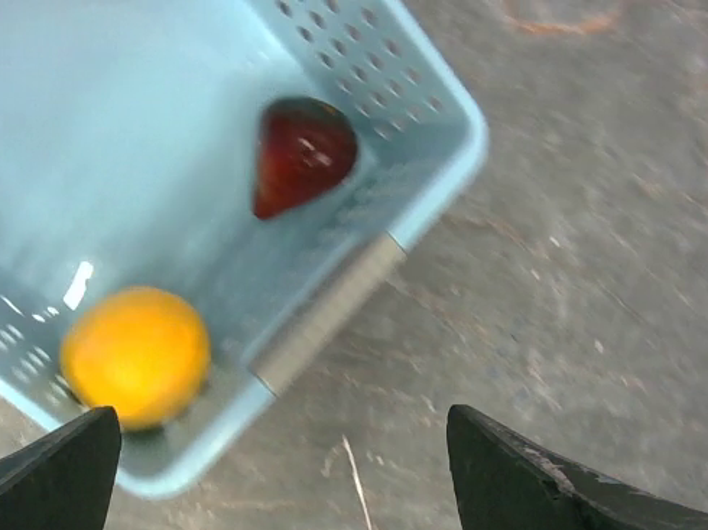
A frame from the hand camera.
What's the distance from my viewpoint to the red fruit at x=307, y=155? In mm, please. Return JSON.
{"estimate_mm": 253}
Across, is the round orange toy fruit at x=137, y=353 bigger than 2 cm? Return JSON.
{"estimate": true}
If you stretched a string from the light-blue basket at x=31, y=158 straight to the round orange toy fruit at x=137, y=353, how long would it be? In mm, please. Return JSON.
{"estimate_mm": 114}
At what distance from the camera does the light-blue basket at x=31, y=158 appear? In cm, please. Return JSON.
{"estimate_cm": 26.0}
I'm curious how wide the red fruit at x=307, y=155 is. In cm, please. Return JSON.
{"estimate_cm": 4.4}
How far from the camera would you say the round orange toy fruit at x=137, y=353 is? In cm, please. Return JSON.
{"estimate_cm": 22.5}
